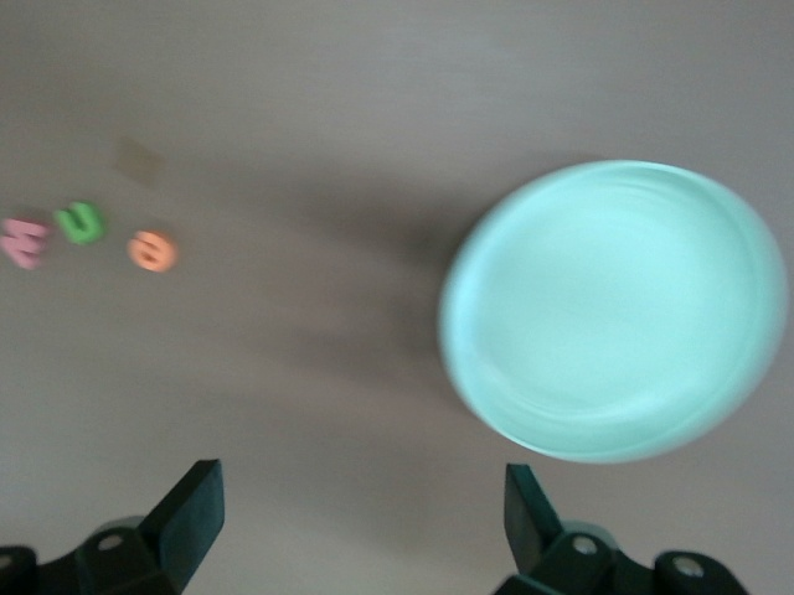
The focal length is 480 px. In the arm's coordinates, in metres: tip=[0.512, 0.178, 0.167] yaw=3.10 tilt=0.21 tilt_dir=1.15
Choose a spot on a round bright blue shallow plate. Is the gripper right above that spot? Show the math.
Round bright blue shallow plate: pixel (613, 304)
Spot straight below the gripper: (400, 309)
Offset right in the image ~ 0.140 m
Offset up in the image ~ 0.008 m
Image right, in the arm's axes = (cos(yaw), sin(yaw)) = (cos(3.10), sin(3.10)) = (-0.999, 0.042)
Image up, in the arm's axes = (-sin(yaw), cos(yaw)) = (-0.042, -0.999)
Move = offset right * image right + offset up * image up = 0.140 * (-0.999, 0.042) + 0.008 * (-0.042, -0.999) = (-0.140, -0.002) m
New position = tip + move = (0.512, 0.178) + (-0.140, -0.002) = (0.372, 0.176) m
Distance to move = sqrt((-0.140)**2 + (-0.002)**2) = 0.140 m
Lined up (within 0.02 m)? 0.140 >= 0.02, so no
